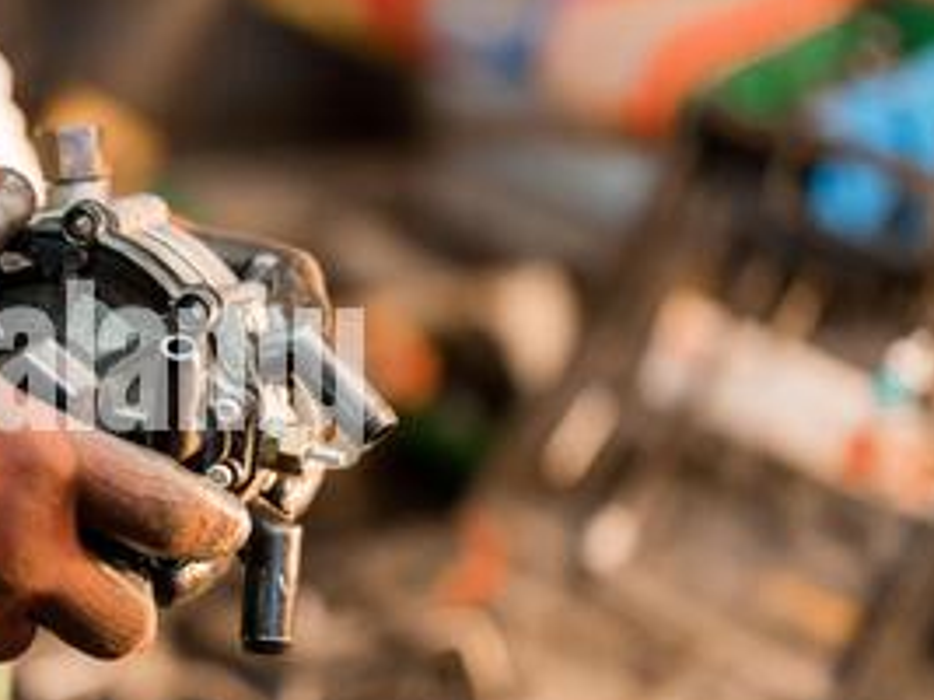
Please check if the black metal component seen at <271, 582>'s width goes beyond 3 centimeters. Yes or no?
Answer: no
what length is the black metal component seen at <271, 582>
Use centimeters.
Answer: 4.2
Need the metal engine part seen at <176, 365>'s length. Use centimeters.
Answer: 14.2
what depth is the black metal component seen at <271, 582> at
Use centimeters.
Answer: 111.1
